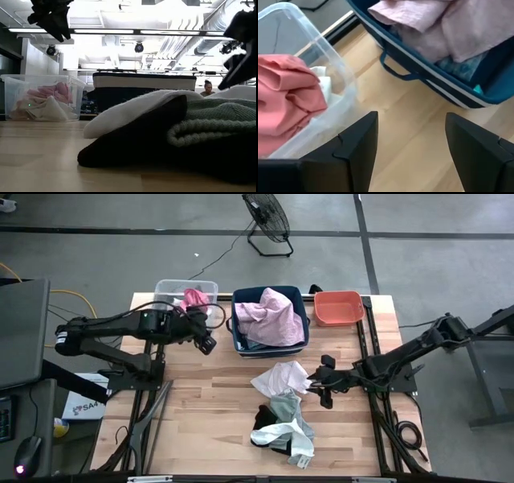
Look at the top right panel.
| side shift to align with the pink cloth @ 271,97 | 0.167 metres left |
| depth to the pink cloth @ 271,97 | 0.243 metres |
